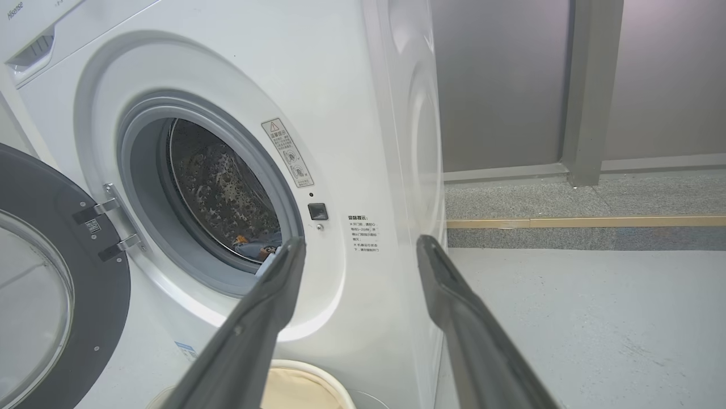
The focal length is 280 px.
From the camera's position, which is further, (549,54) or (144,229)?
(549,54)

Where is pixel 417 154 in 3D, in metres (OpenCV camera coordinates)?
(0.084, -0.070, 0.401)

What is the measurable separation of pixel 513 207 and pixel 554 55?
1.749ft

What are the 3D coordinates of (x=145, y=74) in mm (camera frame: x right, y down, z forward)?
(-268, -162, 342)

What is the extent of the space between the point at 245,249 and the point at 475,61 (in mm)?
976

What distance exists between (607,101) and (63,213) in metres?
1.398

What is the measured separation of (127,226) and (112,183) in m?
0.084

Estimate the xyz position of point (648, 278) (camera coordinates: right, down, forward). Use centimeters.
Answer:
(79.7, 20.6, 72.6)

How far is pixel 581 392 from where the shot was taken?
1.723 feet

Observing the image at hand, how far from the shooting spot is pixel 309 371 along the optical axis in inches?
18.17

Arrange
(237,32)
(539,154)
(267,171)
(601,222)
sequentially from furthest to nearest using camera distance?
(539,154), (601,222), (267,171), (237,32)

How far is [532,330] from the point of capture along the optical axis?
0.669 m

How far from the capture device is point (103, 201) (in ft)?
1.584

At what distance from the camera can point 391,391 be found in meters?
0.440

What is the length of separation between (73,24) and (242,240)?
0.412 m

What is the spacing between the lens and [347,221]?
32.0cm

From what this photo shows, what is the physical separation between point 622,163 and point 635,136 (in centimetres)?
10.0

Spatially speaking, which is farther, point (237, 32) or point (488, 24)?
point (488, 24)

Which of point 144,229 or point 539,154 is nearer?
point 144,229

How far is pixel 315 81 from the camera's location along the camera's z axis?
26.1 centimetres

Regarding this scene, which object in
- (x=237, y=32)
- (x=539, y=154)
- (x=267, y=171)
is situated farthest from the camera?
(x=539, y=154)

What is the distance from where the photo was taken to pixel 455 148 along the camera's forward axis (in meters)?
1.143

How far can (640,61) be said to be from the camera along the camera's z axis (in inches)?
33.24
